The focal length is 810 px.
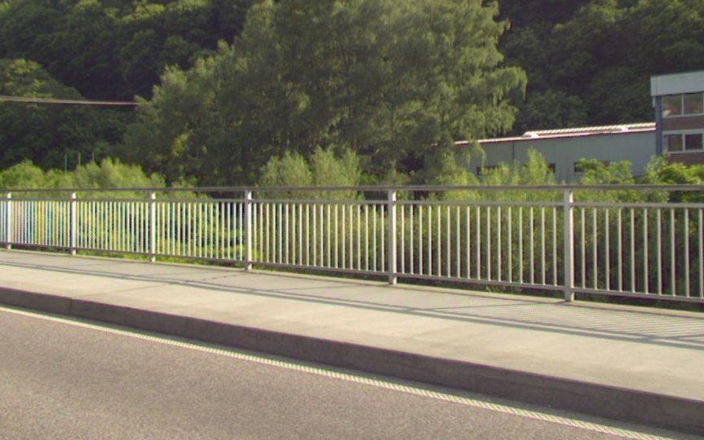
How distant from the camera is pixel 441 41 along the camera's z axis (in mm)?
75568

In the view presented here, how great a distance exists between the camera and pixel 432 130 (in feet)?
257

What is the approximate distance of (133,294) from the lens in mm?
9732

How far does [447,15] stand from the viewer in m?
78.4

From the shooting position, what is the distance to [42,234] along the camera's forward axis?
15235 mm

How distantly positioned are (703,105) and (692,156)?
3318mm

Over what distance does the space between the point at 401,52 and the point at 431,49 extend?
3.03 meters

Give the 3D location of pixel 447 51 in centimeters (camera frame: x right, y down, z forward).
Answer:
(922, -1583, 7781)

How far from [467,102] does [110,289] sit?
70.1 m

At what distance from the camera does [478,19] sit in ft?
258

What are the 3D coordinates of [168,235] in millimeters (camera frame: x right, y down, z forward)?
(-2943, 222, 13014)

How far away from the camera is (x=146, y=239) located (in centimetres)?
1314

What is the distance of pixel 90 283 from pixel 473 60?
236 ft

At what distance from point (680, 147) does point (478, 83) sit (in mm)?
25227

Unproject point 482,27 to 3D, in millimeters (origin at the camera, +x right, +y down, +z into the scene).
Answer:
(12714, -18215, 78342)

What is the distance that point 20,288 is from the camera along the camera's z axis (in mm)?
10514

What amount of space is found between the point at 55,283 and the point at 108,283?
2.72 feet

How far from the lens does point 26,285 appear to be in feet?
35.0
